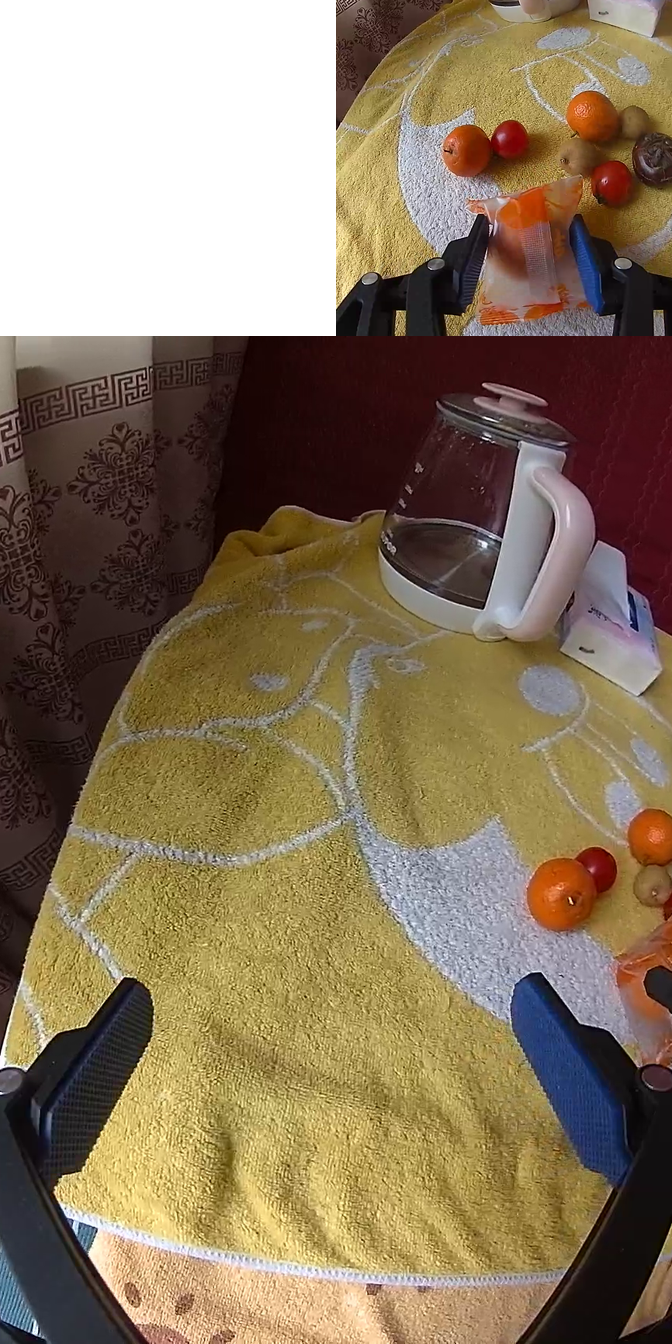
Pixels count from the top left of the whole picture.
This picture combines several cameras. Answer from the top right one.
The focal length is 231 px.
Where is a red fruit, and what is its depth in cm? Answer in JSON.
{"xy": [509, 139], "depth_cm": 16.6}
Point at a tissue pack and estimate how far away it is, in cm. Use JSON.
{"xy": [627, 0], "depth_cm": 20.5}
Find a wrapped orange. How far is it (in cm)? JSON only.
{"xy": [530, 250], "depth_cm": 10.6}
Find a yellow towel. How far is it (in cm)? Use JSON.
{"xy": [388, 217], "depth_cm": 17.9}
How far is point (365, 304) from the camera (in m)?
0.051
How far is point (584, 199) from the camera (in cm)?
15.5
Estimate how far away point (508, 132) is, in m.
0.167
